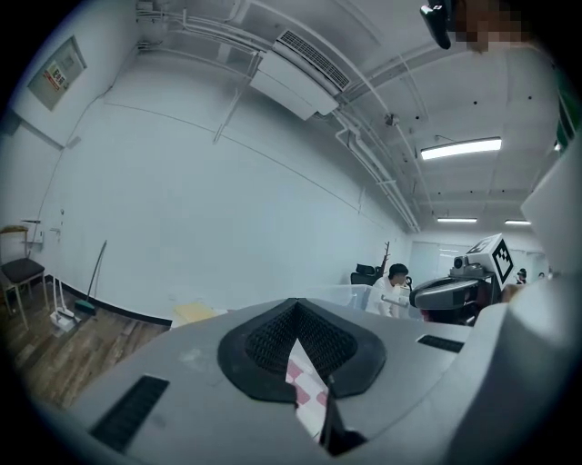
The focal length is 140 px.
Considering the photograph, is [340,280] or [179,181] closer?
[179,181]

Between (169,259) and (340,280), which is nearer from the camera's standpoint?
(169,259)

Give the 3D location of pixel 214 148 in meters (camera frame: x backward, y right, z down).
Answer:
(-1.179, -0.820, -0.864)

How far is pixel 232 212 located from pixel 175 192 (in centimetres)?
58.6

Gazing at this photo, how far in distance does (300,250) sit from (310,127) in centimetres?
188.0

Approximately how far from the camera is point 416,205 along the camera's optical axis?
3.51 metres

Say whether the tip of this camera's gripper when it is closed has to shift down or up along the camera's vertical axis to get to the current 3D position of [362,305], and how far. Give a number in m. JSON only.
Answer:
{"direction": "down", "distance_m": 0.416}

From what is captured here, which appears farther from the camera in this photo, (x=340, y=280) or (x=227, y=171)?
(x=340, y=280)

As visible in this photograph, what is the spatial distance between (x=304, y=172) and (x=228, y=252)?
4.611 ft

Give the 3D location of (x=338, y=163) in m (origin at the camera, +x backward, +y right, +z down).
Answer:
(-2.210, 0.791, -1.214)

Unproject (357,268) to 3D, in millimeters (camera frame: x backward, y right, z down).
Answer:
(-2164, 1083, 619)

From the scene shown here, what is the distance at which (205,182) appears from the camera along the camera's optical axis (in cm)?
117.3

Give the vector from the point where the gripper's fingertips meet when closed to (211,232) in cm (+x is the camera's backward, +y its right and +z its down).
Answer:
(-112.1, -81.2, -4.3)

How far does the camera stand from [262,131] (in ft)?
4.74

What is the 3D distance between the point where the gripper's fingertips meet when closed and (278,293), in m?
1.73

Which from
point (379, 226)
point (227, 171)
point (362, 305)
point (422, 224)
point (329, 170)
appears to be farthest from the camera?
point (422, 224)

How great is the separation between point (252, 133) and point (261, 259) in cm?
148.0

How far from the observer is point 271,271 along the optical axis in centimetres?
159.9

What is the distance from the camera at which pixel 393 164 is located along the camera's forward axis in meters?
2.24

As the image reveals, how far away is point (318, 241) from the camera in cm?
198.4

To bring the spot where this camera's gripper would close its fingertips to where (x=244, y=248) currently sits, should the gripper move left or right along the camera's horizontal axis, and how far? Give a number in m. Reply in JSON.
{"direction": "left", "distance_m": 0.536}

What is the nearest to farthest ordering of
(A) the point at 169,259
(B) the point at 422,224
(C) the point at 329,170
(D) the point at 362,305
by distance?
(D) the point at 362,305
(A) the point at 169,259
(C) the point at 329,170
(B) the point at 422,224

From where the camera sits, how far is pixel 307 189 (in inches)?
72.75

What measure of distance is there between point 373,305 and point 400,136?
9.470 feet

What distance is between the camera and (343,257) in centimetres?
231.4

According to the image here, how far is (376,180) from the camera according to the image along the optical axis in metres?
2.29

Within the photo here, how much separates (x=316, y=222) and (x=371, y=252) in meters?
1.84
